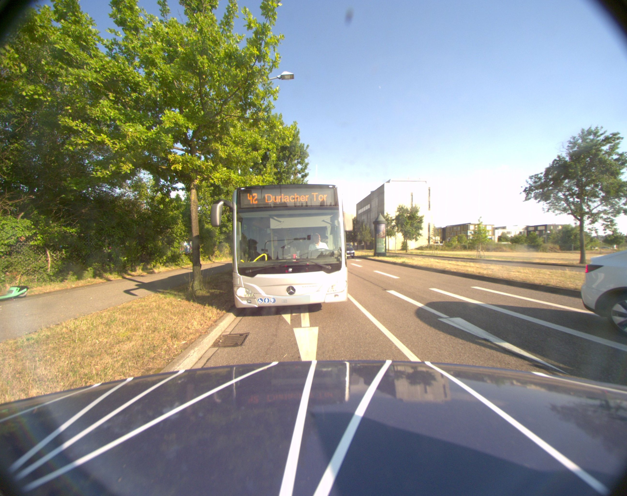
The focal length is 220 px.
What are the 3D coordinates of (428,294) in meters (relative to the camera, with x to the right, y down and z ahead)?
(3.74, 1.45, 7.26)

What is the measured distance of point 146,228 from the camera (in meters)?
11.5

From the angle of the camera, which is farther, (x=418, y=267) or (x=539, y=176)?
(x=539, y=176)

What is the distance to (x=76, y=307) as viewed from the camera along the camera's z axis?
561 centimetres

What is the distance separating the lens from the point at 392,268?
15.5 m

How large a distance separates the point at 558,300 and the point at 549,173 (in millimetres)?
18784

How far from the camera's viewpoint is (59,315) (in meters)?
5.02

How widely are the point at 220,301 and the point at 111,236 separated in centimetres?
732

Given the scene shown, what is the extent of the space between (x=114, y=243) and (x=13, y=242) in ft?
11.7

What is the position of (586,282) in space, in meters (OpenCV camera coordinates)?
(4.80, 0.57, 3.88)

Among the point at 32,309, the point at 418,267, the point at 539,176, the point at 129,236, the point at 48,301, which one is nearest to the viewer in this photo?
the point at 32,309

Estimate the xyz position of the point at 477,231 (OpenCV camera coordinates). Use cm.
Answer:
(2065, -242, 2792)

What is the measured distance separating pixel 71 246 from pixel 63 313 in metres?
4.25

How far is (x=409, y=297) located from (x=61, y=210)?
13.4m

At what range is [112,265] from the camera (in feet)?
31.7

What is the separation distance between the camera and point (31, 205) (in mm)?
7068

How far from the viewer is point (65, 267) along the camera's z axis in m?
7.61

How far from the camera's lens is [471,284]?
887 cm

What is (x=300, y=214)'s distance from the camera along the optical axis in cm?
467

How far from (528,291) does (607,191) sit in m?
16.5

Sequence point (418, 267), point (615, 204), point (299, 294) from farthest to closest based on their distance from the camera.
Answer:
point (615, 204)
point (418, 267)
point (299, 294)

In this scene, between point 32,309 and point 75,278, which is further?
point 75,278
